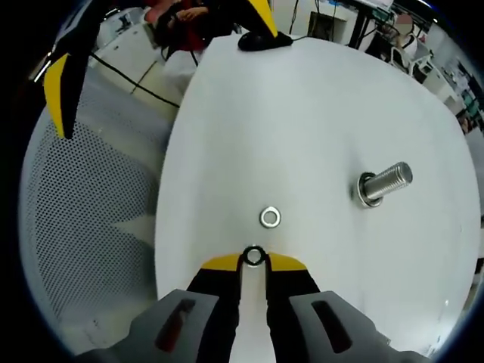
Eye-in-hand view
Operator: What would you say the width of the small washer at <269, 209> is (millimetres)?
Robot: around 18 mm
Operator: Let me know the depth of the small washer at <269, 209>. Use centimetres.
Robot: around 13.7 cm
